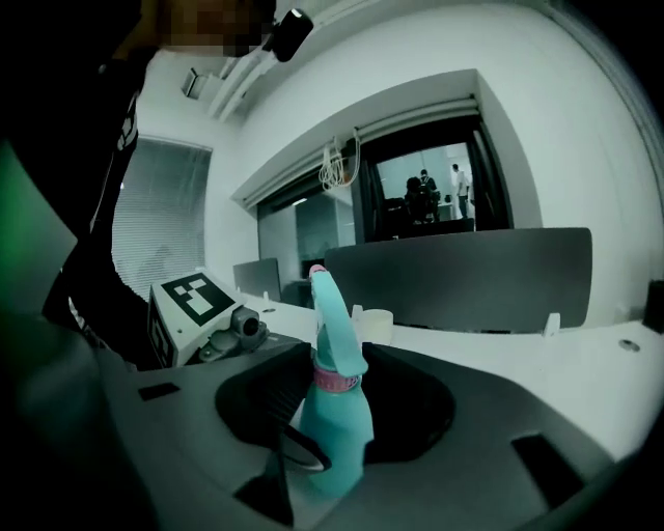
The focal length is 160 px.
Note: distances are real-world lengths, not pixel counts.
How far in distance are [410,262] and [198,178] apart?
6.550 feet

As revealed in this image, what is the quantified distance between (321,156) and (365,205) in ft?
1.554

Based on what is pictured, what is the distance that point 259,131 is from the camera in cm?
110.9

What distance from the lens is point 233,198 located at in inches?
59.12

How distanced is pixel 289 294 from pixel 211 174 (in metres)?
1.605

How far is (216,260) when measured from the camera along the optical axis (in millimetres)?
1417

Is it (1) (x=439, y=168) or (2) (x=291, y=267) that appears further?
(2) (x=291, y=267)

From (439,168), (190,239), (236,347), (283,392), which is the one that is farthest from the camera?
(190,239)

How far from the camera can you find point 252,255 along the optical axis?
5.764 feet

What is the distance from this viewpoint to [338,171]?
878 millimetres

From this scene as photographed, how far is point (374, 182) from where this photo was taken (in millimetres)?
944

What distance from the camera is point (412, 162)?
2.823 ft

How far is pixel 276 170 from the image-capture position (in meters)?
1.128

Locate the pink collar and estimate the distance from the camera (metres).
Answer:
[334, 382], 0.083 metres

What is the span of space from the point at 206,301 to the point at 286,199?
1739 mm

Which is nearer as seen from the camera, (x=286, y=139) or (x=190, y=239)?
(x=286, y=139)

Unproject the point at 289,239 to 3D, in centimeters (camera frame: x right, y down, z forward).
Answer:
(-46.8, -31.6, 168.4)

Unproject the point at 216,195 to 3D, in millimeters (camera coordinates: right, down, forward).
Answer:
(-1232, -768, 1366)
